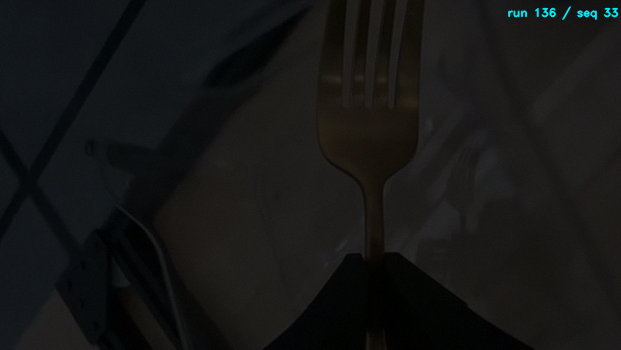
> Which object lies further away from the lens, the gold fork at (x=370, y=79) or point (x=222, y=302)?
Point (x=222, y=302)
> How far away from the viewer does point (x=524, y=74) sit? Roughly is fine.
8 inches
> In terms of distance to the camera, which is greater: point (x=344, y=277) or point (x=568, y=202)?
Point (x=568, y=202)
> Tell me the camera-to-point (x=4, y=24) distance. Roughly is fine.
73 inches
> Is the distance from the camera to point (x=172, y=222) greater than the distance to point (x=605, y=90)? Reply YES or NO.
YES
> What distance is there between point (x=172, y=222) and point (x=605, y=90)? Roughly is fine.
11 inches
